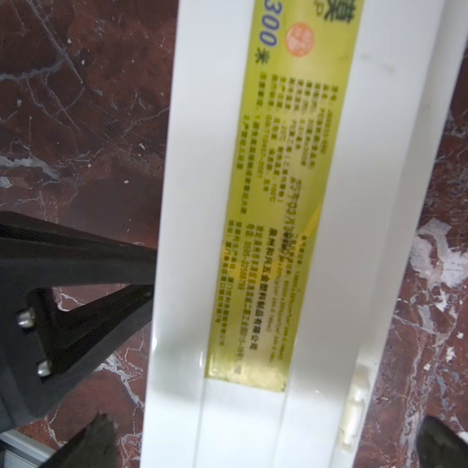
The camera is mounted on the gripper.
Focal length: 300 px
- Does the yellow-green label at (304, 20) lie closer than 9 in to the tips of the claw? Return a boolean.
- True
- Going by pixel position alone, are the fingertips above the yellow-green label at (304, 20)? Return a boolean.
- False
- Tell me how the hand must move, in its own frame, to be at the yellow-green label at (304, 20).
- 0.4 in to the right / 4.1 in up / 1.5 in forward
